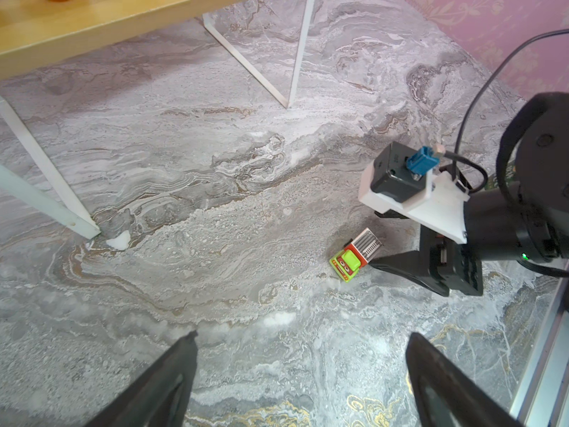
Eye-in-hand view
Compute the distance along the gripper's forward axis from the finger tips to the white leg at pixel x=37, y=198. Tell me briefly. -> About 10 cm, forward only.
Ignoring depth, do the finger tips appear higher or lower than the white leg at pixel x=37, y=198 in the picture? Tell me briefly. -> In the picture, the finger tips appear lower than the white leg at pixel x=37, y=198.
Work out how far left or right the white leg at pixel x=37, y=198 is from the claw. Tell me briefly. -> Best guess: 19 cm to the left.
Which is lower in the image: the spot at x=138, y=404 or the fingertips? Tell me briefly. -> The spot at x=138, y=404 is lower in the image.
